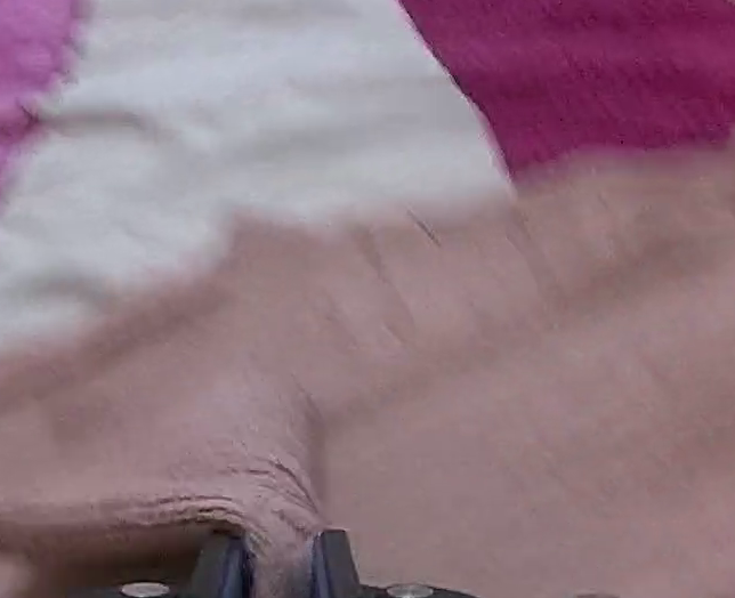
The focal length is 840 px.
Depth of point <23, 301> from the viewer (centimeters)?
37.9
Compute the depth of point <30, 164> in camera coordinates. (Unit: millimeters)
543
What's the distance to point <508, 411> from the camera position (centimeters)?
21.8
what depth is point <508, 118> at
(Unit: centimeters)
37.1
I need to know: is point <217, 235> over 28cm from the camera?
Yes
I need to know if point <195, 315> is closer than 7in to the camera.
No
